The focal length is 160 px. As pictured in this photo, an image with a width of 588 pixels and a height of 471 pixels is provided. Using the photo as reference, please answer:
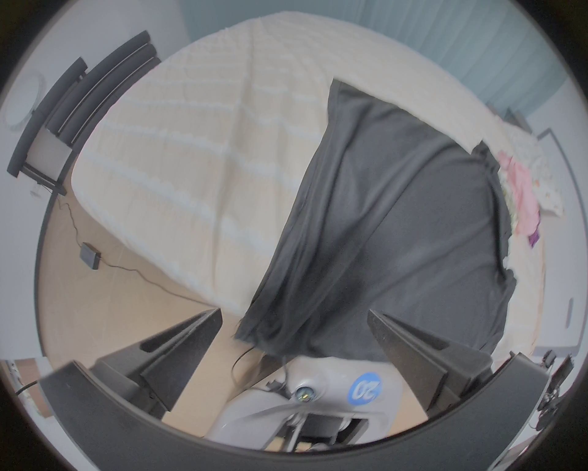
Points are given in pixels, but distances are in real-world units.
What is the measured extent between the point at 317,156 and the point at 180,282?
0.22 meters

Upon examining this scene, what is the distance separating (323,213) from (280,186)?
0.06 meters

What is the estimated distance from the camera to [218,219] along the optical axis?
0.523 feet

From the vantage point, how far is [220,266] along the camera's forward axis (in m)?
0.15

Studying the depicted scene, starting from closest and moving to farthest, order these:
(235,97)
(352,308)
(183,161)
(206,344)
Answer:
(206,344), (352,308), (183,161), (235,97)

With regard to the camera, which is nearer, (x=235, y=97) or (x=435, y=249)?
(x=435, y=249)

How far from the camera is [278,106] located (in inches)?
7.71

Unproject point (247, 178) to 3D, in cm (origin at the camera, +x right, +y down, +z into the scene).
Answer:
(-5.2, -6.4, 17.0)

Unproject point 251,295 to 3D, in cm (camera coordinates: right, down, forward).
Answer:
(-4.3, 6.1, 15.3)

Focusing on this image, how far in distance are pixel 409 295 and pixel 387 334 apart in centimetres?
12.4

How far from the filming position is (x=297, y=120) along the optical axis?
193 mm

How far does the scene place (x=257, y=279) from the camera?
0.15 metres

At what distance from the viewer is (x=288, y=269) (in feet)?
0.49

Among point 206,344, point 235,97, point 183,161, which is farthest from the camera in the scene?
point 235,97

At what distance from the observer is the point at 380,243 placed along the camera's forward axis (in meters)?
0.16

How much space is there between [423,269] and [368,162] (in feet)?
0.50

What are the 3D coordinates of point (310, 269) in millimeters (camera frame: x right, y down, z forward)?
(17, 34, 152)

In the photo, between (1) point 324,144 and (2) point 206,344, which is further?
(1) point 324,144

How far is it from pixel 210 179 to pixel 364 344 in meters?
0.26

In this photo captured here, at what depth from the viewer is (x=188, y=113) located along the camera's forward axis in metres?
0.19

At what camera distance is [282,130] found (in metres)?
0.19

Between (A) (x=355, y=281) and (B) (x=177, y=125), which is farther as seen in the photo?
(B) (x=177, y=125)

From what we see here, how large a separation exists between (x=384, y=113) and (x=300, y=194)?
0.723ft
